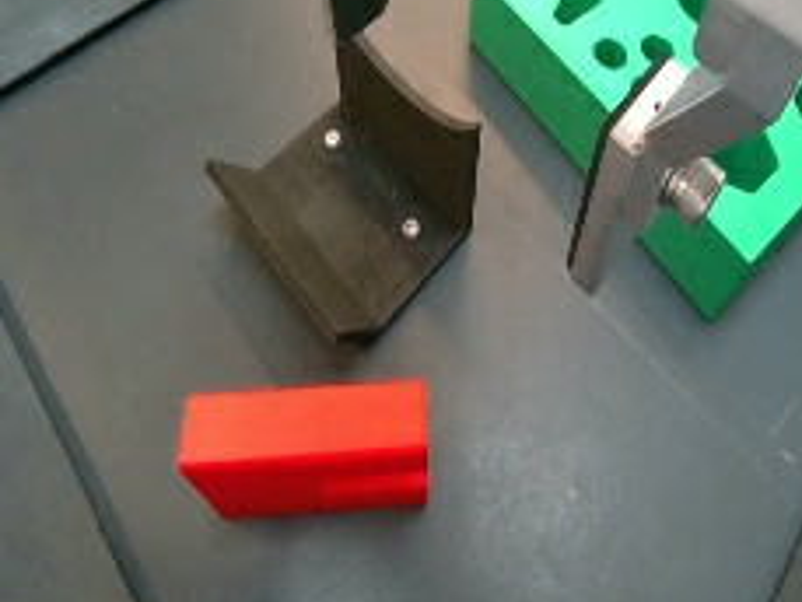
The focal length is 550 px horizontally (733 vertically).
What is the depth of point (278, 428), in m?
0.22
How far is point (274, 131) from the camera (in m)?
0.38
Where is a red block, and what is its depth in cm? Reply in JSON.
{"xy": [302, 449], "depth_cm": 21.9}
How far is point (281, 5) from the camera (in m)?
0.44
